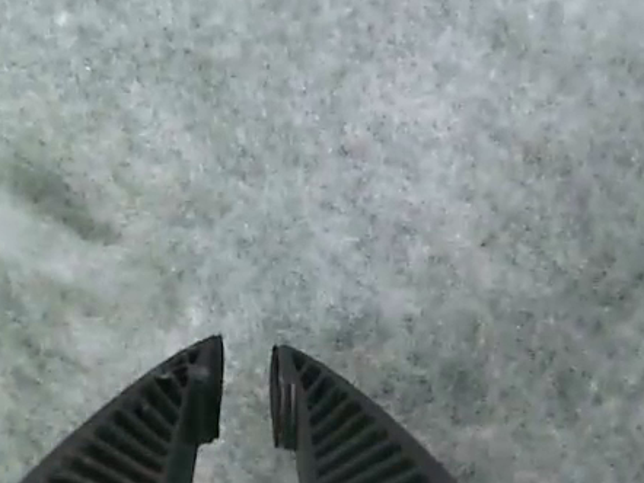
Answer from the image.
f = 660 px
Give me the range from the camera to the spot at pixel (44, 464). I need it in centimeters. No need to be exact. I'd say 9cm.
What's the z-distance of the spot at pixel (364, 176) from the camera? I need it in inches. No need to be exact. The camera is 7in from the spot at pixel (364, 176).
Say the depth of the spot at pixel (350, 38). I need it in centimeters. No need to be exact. 18cm, roughly.
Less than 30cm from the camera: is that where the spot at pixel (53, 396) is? Yes.
